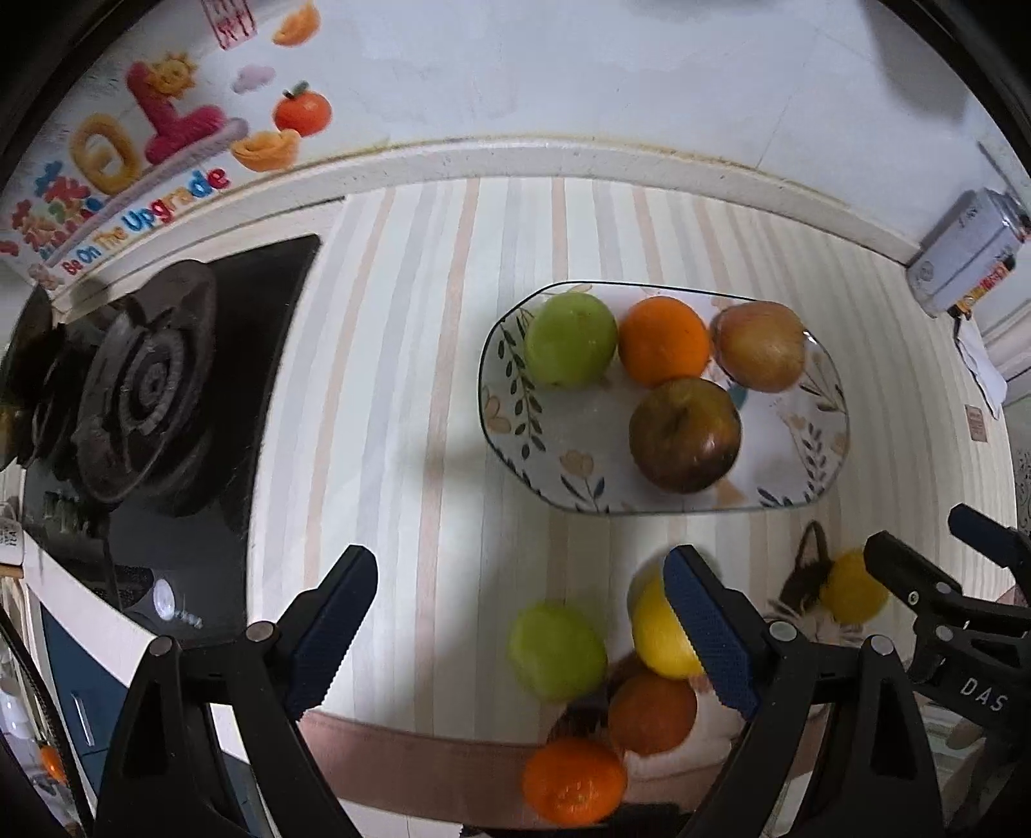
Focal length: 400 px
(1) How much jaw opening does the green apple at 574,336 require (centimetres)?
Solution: Around 5.3 centimetres.
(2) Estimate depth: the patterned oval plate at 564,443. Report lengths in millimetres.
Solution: Around 244 millimetres.
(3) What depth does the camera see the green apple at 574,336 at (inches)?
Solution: Around 8.2 inches.
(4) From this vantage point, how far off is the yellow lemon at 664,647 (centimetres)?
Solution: Around 17.0 centimetres.
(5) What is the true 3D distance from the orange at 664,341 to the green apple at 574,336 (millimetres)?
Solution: Around 53 millimetres.
